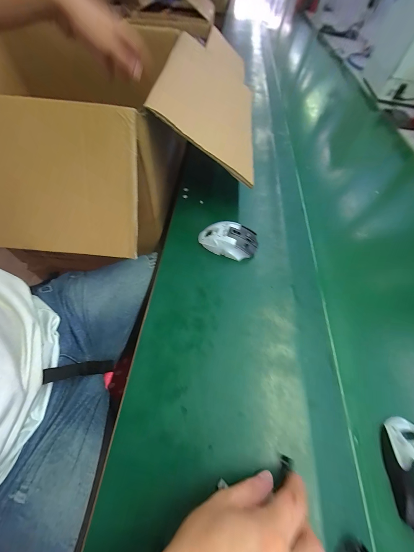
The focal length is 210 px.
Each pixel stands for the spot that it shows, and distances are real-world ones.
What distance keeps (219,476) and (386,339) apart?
3.633 feet

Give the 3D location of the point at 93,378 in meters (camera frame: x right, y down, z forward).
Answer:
(-0.213, 0.193, 0.402)

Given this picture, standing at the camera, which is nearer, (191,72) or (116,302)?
(116,302)

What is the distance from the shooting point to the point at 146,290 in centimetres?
45.9

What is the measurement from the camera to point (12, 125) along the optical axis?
43.2 centimetres

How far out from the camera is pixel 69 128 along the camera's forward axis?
1.342ft

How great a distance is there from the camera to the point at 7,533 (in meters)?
0.271

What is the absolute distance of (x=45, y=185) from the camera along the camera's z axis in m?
0.524

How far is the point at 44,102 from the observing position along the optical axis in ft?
1.254

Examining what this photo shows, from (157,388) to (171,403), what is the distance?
0.027 meters

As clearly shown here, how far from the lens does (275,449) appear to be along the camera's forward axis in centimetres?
26.3

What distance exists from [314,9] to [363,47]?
33.65 inches

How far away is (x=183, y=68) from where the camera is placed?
64.8 centimetres

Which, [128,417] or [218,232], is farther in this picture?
[218,232]

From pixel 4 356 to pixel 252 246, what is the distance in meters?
0.402

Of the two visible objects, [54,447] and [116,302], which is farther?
[116,302]

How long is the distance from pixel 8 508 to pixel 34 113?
2.055 ft

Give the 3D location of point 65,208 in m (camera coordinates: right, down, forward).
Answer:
(-0.374, -0.180, 0.565)

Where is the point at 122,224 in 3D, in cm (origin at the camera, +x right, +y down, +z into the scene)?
(-23.5, -14.1, 59.2)

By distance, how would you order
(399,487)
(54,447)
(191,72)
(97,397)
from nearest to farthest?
(399,487)
(54,447)
(97,397)
(191,72)

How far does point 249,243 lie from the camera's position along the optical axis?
414mm

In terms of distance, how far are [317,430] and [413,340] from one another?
3.242ft

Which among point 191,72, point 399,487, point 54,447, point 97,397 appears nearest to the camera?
point 399,487
